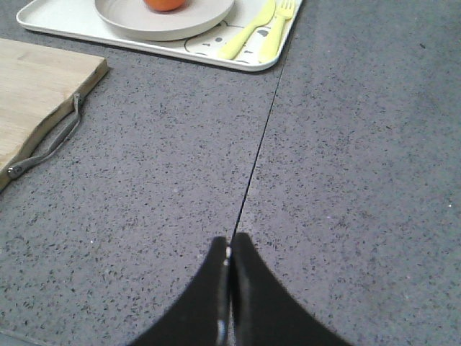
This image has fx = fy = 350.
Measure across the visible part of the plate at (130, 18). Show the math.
True size: about 15.3 cm
Edge pixels: (104, 20), (220, 20)
Size in the image = 220 - 104 = 116 px
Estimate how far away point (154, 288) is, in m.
0.264
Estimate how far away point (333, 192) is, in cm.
31.9
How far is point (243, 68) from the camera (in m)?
0.429
